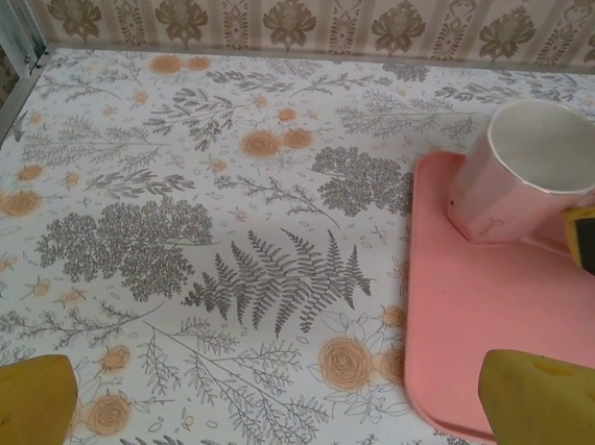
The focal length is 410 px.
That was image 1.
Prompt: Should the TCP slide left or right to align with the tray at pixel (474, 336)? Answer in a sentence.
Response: From the hand's current position, the tray at pixel (474, 336) is to the right.

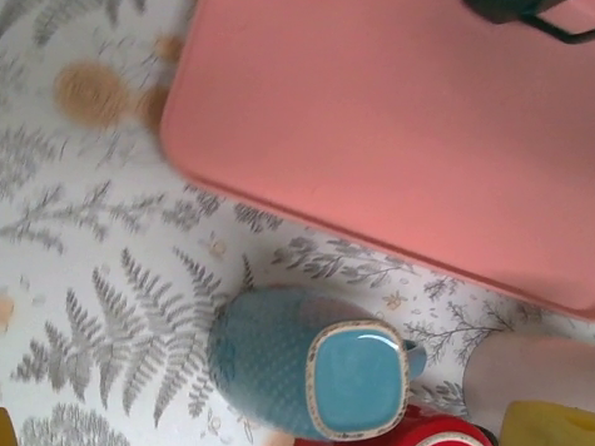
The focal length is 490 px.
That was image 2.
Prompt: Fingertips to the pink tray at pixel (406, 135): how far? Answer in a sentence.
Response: Right now, the pink tray at pixel (406, 135) is 29.6 centimetres from the gripper tips.

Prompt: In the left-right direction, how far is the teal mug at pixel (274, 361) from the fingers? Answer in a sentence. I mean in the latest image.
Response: Lining my fingers up with the teal mug at pixel (274, 361) takes a sideways move of 1.0 centimetres right.

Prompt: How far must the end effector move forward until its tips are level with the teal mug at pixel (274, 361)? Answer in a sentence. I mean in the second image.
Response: The approach-axis offset between the TCP and the teal mug at pixel (274, 361) is 10.3 centimetres.

